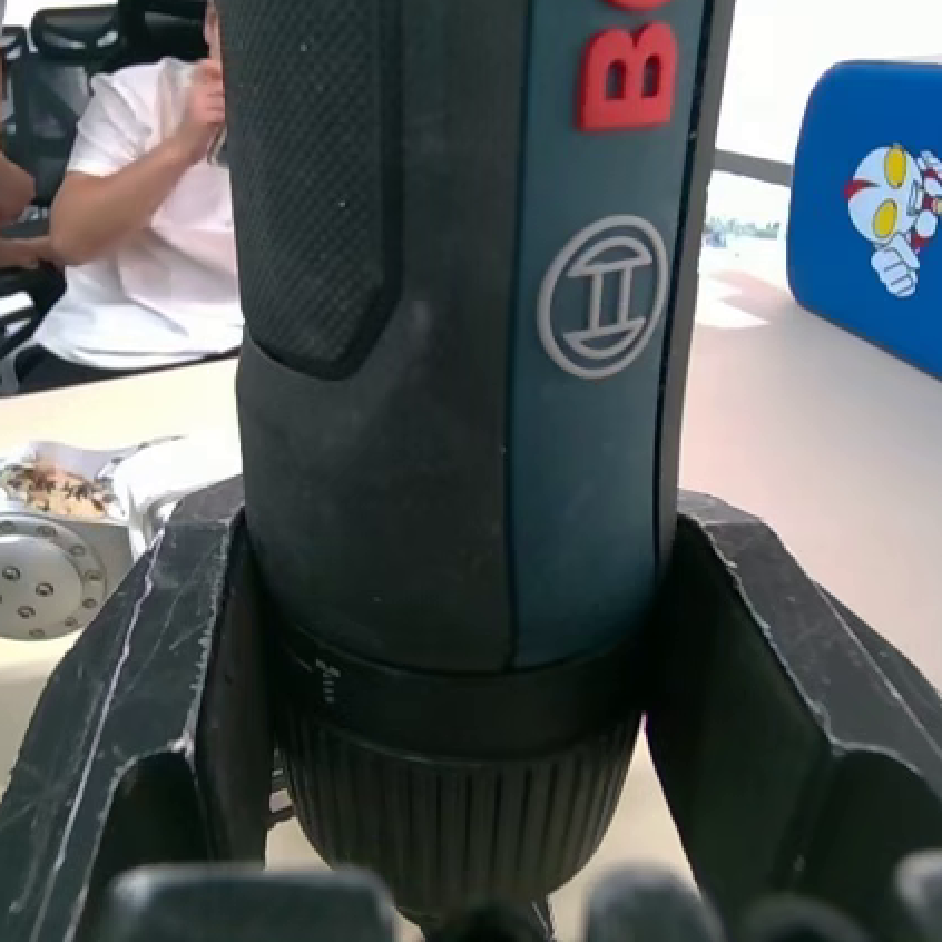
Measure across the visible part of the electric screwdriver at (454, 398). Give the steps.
Real size ≈ 3.4 cm
Opposite edges: (239, 398), (680, 398)
Size in the image = 680 - 239 = 441 px
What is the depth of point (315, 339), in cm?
6.2
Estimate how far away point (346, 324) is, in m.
0.060
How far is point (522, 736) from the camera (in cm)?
7.0
